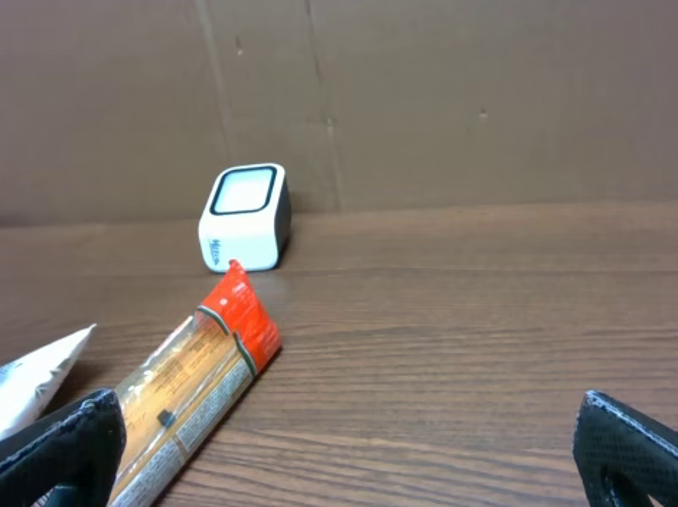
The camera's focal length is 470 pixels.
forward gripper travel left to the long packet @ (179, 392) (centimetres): 15.9
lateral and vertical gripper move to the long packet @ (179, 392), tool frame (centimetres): 10.7 left; 13.7 down
